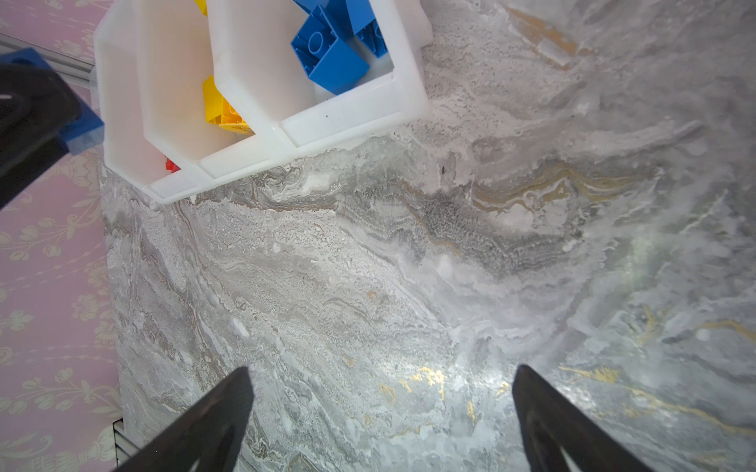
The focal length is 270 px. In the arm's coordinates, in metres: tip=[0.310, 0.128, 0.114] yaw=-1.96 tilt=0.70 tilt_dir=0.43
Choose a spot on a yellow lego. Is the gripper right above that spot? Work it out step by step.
Yellow lego: at (221, 115)
Where the gripper would land: (456, 308)
Error right in the picture ≈ -0.192 m
Error up in the picture ≈ 0.145 m
Picture right, in the arm's axes = (cos(yaw), sin(yaw)) = (cos(-1.96), sin(-1.96)) = (-0.379, -0.925)
Picture up, in the arm's axes = (-sin(yaw), cos(yaw)) = (0.925, -0.379)
Move = error right × picture right + error up × picture up = -0.192 × (-0.379, -0.925) + 0.145 × (0.925, -0.379) = (0.207, 0.123) m
New position = tip + move = (0.310, 0.128) + (0.207, 0.123) = (0.517, 0.251) m
Length of the move = √(0.207² + 0.123²) = 0.241 m
Lined up (within 0.02 m)? 0.241 ≥ 0.02, so no
